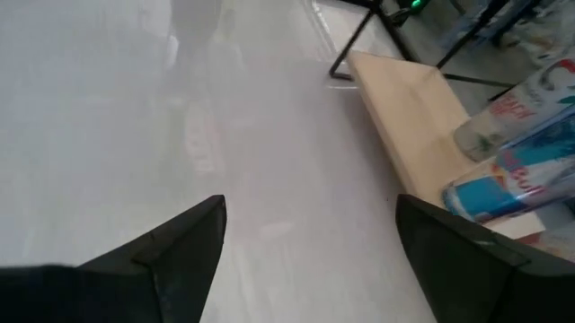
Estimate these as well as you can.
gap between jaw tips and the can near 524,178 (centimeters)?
It's 25.2 centimeters.

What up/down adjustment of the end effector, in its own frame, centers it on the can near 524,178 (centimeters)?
You'd move 5.1 centimeters down.

